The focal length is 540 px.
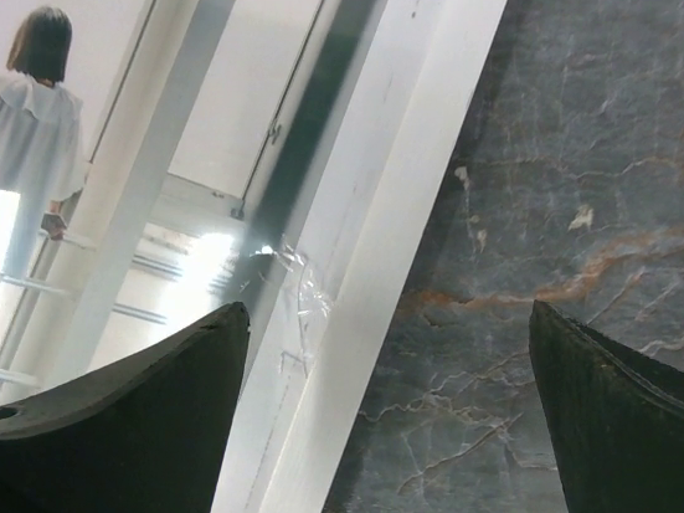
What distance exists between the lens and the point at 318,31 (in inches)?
8.01

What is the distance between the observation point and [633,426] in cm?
8.1

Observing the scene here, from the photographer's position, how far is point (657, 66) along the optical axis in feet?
0.627

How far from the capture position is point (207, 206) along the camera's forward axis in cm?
20.6

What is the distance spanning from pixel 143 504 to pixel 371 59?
16.2 cm

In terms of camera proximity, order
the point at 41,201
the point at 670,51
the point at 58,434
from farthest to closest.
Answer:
1. the point at 41,201
2. the point at 670,51
3. the point at 58,434

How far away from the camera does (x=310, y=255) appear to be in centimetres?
19.7

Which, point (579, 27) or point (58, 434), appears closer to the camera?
point (58, 434)

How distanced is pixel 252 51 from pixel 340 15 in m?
0.036

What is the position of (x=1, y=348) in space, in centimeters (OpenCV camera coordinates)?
(-12.7, 3.4, 21.3)

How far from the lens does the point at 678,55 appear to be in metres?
0.190

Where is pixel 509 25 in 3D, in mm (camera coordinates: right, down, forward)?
(65, -89, 200)

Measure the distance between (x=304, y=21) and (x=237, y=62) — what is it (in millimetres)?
30

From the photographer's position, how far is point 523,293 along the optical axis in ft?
0.641

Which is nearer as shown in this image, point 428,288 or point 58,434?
point 58,434

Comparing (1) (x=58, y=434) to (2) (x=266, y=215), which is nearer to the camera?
(1) (x=58, y=434)

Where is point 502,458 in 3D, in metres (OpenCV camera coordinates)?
(0.060, 0.075, 0.194)

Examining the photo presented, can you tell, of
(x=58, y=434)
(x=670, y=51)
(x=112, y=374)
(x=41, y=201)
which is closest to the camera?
(x=58, y=434)

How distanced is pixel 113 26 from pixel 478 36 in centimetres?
14.0

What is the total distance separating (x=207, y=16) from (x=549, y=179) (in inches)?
5.66

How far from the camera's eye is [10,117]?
217 millimetres

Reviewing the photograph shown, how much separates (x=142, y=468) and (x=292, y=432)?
10.8cm

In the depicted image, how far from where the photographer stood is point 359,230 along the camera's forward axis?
0.196m
